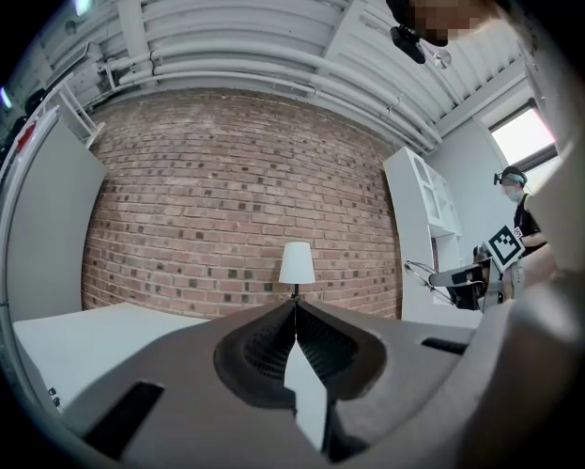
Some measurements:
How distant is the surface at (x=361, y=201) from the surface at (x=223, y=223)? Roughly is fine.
Approx. 0.91 m
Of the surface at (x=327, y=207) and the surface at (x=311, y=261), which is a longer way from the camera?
The surface at (x=327, y=207)
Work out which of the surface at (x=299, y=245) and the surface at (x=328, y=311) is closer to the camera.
The surface at (x=328, y=311)
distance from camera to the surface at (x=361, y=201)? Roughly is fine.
Approx. 0.96 m
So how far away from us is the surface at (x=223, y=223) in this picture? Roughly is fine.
Approx. 0.67 m
